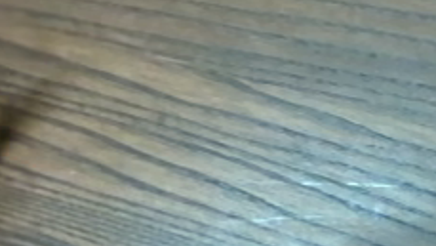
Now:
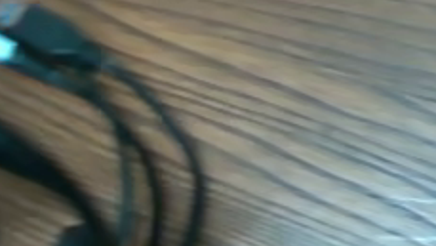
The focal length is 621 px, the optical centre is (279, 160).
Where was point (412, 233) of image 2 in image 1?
[250, 215]
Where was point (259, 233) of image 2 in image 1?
[98, 228]
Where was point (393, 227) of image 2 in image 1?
[231, 211]
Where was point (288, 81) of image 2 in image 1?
[120, 70]
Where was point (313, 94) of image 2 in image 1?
[146, 82]
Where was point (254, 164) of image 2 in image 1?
[89, 158]
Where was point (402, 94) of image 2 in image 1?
[235, 77]
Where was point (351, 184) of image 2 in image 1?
[188, 170]
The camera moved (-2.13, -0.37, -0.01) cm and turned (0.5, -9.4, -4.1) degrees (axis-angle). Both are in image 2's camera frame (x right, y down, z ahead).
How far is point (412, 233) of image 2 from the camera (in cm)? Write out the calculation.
In image 1: (250, 215)
Lens distortion: small
Corrected for the turn = (250, 215) rotated by (-0.5, 9.4, 4.1) degrees = (348, 222)
Disparity in x = 348 - 412 = -64 px
Pixels from centre = 348 - 279 = 69 px
Depth = (focal length * move right - pixels from centre * move ahead) / disparity = (621 * (-2.13) - 69 * (-0.01)) / (-64) = (-1322.73 - (-0.69)) / (-64) = -1322.04 / (-64) = 20.7 cm
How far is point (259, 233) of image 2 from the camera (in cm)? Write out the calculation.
In image 1: (98, 228)
Lens distortion: small
Corrected for the turn = (98, 228) rotated by (-0.5, 9.4, 4.1) degrees = (200, 222)
Disparity in x = 200 - 259 = -59 px
Pixels from centre = 200 - 279 = -79 px
Depth = (focal length * move right - pixels from centre * move ahead) / disparity = (621 * (-2.13) - (-79) * (-0.01)) / (-59) = (-1322.73 - 0.79) / (-59) = -1323.52 / (-59) = 22.4 cm
